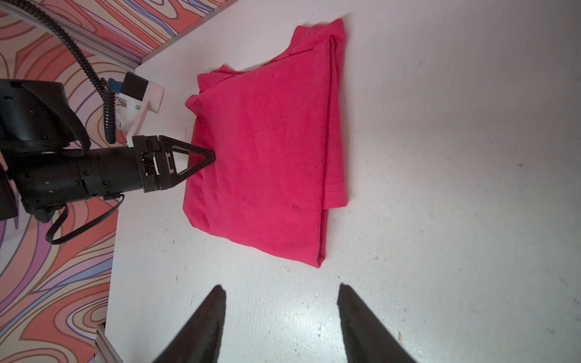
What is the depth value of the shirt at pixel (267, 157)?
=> 252mm
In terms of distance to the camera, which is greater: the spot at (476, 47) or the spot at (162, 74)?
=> the spot at (162, 74)
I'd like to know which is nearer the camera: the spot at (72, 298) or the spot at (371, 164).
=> the spot at (371, 164)
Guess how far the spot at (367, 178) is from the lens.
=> 202mm
